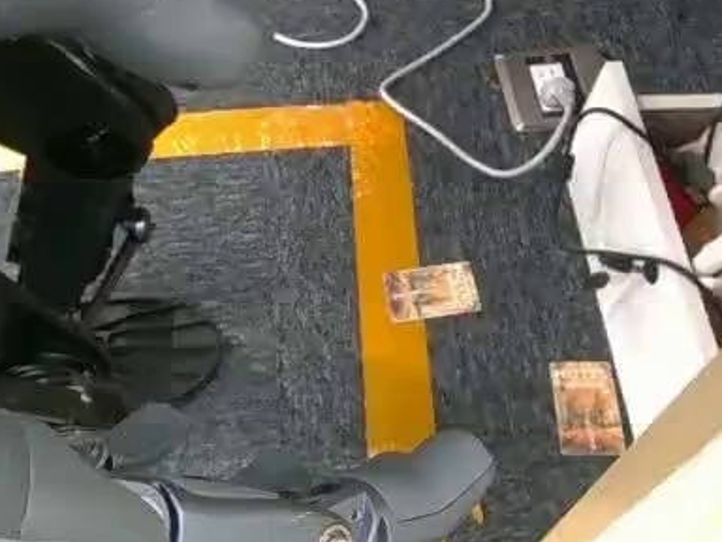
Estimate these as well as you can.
How much distance separates the camera from the spot at <217, 296>? -> 84.0cm.
Which object, the spot at <683, 14> or the spot at <642, 140>, has more distance to the camera? -> The spot at <683, 14>.
Find which of the spot at <574, 44> and the spot at <179, 369> lies farther from the camera. -> The spot at <574, 44>.
